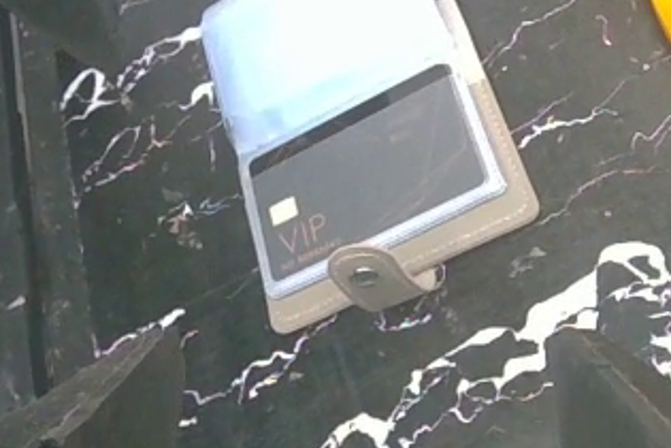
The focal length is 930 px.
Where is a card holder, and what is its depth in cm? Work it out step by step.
Position in the image: (367, 126)
Endpoints: (239, 168), (480, 65)
Span in pixels = √((480 - 239)² + (168 - 65)²) = 262 px
Physical span ≈ 10.0 cm
Depth = focal length · physical span / span in pixels = 930 · 10.0 / 262 = 35.5 cm
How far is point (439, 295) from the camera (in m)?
0.313
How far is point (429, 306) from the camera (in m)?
0.313
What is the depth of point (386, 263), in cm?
27.6
